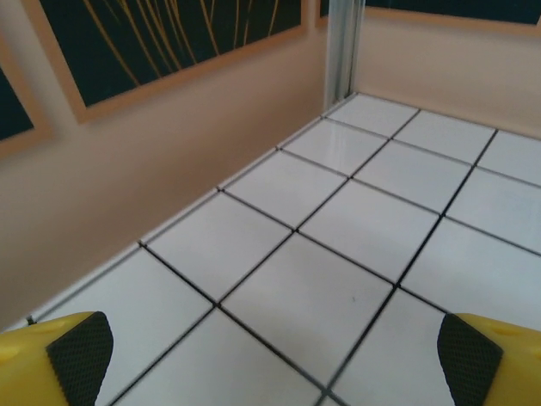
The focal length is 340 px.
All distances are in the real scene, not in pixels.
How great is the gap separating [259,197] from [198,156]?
0.090 m

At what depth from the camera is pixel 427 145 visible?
1.360ft

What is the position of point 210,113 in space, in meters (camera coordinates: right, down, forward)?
(-0.067, -0.100, 0.382)

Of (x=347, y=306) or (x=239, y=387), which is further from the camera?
(x=347, y=306)

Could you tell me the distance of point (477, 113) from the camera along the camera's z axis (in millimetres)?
465

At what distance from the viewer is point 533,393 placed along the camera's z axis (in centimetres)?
6.2

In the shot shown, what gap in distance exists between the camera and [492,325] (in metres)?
0.080

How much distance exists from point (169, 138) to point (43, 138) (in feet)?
0.378

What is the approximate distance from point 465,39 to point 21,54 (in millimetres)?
481

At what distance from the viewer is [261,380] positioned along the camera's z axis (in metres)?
0.218

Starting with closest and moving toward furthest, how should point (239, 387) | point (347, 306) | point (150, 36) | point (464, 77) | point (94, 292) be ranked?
point (239, 387), point (347, 306), point (94, 292), point (150, 36), point (464, 77)

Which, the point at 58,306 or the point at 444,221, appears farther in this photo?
the point at 444,221

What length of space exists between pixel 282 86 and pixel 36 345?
438 mm

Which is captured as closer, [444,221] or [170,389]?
[170,389]

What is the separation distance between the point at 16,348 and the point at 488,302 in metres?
0.285

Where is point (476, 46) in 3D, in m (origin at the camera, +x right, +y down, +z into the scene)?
(0.262, -0.199, 0.429)

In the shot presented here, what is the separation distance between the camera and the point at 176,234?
323 mm

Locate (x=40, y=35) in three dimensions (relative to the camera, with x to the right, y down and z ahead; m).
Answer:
(-0.165, -0.120, 0.242)

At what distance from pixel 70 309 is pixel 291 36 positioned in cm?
39.9

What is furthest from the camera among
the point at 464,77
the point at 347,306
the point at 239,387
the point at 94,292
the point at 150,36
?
the point at 464,77

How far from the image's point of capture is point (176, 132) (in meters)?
0.357

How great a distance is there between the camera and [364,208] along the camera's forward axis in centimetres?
33.7

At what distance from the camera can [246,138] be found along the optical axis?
441 millimetres
